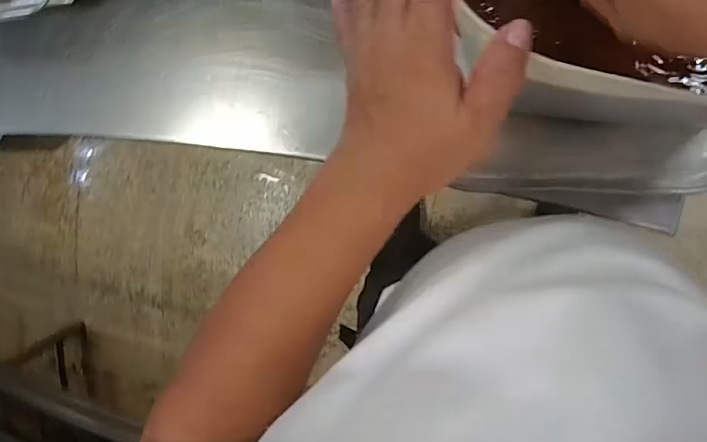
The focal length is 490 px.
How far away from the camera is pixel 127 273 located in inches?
59.50

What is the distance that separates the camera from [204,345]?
0.918ft

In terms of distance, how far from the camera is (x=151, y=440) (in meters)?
0.27

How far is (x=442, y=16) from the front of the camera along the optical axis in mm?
236

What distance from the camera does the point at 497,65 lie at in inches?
9.05

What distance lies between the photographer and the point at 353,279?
27.8cm

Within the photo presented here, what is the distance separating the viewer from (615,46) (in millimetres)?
276

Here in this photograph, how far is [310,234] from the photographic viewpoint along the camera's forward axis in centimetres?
27.5

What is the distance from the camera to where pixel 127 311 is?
5.034ft
